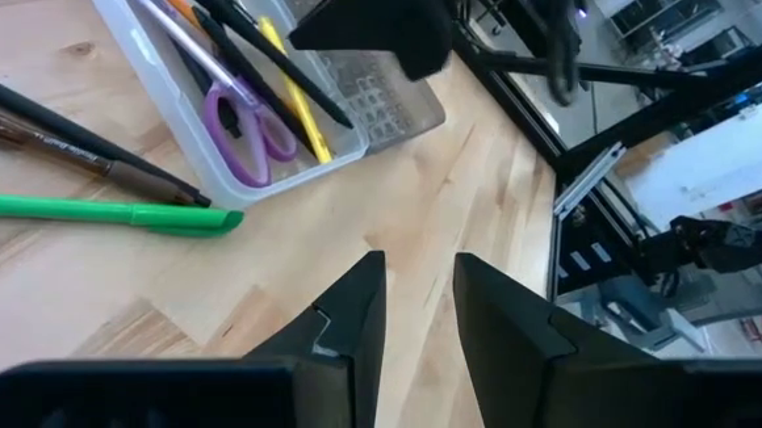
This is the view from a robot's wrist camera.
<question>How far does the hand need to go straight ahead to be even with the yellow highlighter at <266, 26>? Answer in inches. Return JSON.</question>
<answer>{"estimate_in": 10.7}</answer>
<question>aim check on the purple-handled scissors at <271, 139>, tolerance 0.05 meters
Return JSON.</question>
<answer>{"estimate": false}</answer>
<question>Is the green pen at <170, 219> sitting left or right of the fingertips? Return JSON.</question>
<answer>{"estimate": "left"}</answer>
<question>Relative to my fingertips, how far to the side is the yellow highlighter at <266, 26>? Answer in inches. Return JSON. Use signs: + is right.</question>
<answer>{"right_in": -4.1}</answer>
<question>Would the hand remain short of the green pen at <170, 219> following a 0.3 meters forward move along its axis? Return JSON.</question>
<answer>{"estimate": false}</answer>
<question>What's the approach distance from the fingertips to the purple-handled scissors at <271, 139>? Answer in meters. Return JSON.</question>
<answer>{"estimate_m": 0.213}</answer>
